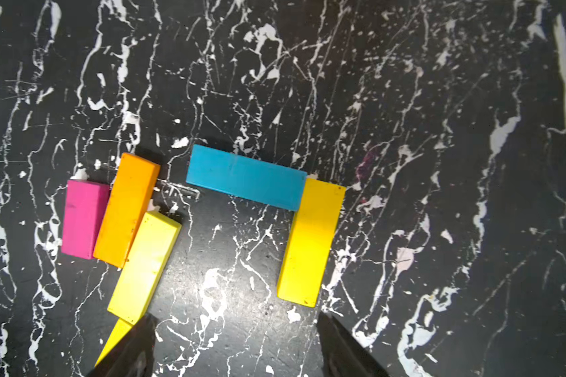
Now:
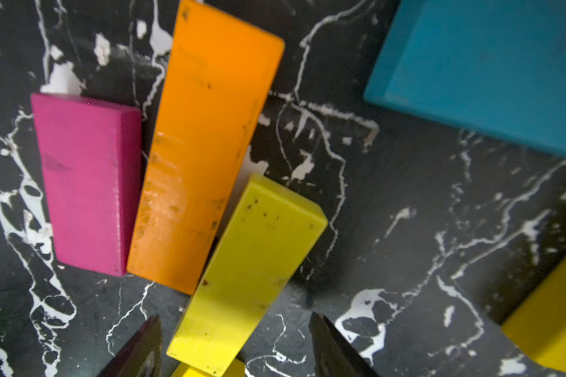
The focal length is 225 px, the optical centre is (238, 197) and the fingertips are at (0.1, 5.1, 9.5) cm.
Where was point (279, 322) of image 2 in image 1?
[171, 294]
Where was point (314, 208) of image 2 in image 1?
[172, 223]
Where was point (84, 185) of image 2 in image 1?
[81, 214]
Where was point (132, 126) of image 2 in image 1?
[105, 191]
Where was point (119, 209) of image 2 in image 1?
[94, 225]
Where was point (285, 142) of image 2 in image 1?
[166, 198]
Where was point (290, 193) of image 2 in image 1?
[164, 217]
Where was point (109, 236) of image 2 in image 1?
[87, 238]
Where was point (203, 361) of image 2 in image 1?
[126, 312]
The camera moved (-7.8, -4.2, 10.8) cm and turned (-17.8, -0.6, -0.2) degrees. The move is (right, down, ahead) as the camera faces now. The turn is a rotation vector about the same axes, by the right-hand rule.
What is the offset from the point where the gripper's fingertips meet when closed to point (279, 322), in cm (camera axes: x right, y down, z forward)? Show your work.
Match in image 1: (171, 294)
Lens distortion: small
Corrected for the turn = (171, 294) rotated by (17.8, 0.6, 0.2) degrees = (178, 218)
Disparity in y = 218 − 322 = -104 px
Pixels from centre = 218 − 197 = 21 px
Depth = (focal length × move down − pixels from centre × move ahead) / disparity = (225 × (-4.2) − 21 × 10.8) / (-104) = (-945 − 226.8) / (-104) = -1171.8 / (-104) = 11.3 cm
Right of the camera ≈ 2.0 cm
Down from the camera ≈ 5.9 cm
Offset = (right, down, depth) − fingertips = (2.0, 5.9, 11.3) − (0.1, 5.1, 9.5) = (1.9, 0.8, 1.8) cm
Would closing now pinch that exact spot? maybe
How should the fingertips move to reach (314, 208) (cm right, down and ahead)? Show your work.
Match in image 1: (172, 223)
Lens distortion: small
Corrected for the turn = (172, 223) rotated by (17.8, 0.6, 0.2) degrees = (174, 152)
Disparity in x = 174 − 314 = -140 px
Pixels from centre = 174 − 238 = -64 px
Depth = (focal length × move right − pixels from centre × move ahead) / disparity = (225 × (-7.8) − (-64) × 10.8) / (-140) = (-1755 − (-691.2)) / (-140) = -1063.8 / (-140) = 7.6 cm
Right of the camera = (x − centre x) × depth / focal length = (314 − 238) × 7.6 / 225 = 2.6 cm
Down from the camera = (y − centre y) × depth / focal length = (208 − 197) × 7.6 / 225 = 0.4 cm
Offset = (right, down, depth) − fingertips = (2.6, 0.4, 7.6) − (0.1, 5.1, 9.5) = (2.5, -4.7, -1.9) cm
Would closing now pinch that exact spot? no
